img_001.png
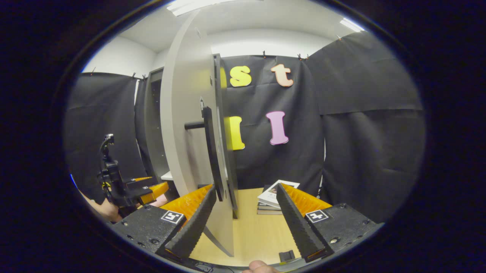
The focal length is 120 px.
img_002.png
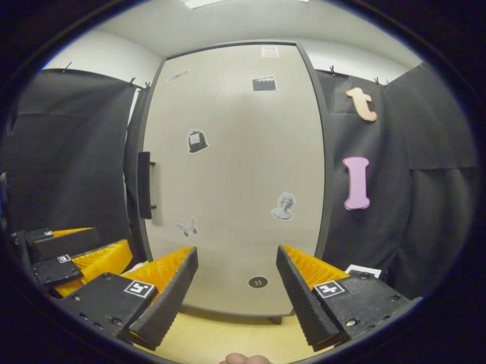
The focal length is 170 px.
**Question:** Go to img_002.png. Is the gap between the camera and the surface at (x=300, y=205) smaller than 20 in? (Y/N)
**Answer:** Y.

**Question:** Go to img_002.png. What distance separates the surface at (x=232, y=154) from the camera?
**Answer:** I'd say 10.7 in.

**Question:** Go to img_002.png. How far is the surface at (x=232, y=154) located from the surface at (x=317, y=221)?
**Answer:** 7.6 in

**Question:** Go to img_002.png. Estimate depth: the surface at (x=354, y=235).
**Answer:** Depth: 28.8 in.

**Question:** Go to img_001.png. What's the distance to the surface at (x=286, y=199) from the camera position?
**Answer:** Around 4.2 in.

